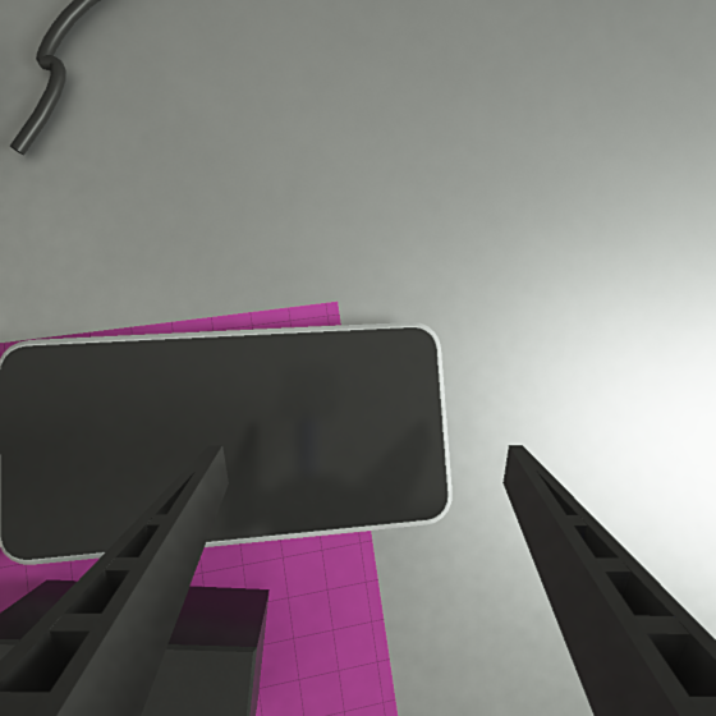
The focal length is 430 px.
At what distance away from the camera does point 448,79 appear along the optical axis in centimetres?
16.4

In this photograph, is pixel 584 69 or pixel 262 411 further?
pixel 584 69

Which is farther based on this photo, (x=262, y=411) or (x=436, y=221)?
(x=436, y=221)

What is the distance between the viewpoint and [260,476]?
137mm

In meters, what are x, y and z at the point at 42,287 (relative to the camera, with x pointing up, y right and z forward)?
(0.024, -0.105, 0.142)

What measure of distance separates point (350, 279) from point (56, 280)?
0.324 feet

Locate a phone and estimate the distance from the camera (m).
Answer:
[248, 393], 0.138 m

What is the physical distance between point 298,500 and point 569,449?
0.328 feet

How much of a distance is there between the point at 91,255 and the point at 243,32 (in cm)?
9.8

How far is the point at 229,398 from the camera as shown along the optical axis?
5.41 inches

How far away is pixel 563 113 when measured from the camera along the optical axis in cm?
16.8

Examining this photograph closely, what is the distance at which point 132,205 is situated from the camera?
5.80 inches

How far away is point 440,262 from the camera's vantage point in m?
0.158

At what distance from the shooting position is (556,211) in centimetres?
16.4

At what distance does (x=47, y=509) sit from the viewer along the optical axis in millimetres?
129

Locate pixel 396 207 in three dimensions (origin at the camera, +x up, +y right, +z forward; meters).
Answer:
(0.055, 0.014, 0.157)

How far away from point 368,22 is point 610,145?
105 mm

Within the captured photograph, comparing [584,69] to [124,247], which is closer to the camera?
[124,247]
